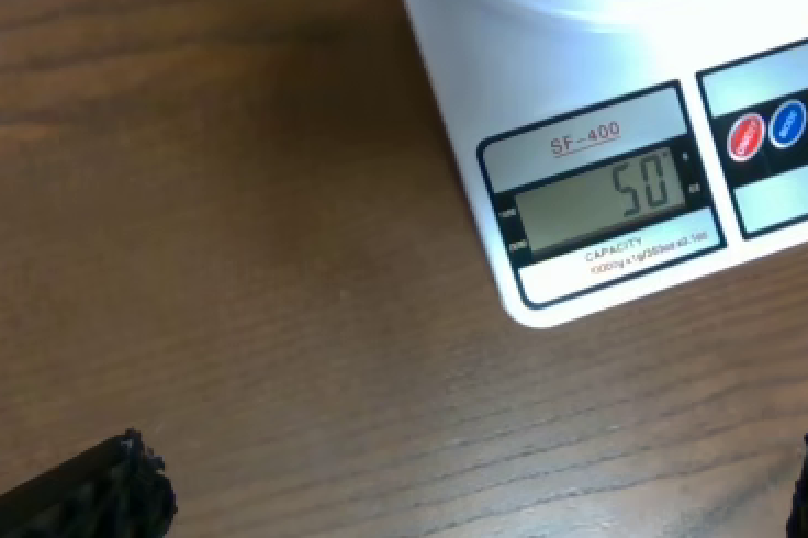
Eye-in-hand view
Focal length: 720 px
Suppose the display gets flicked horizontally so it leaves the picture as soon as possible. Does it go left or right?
right
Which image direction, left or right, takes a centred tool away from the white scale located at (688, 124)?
left
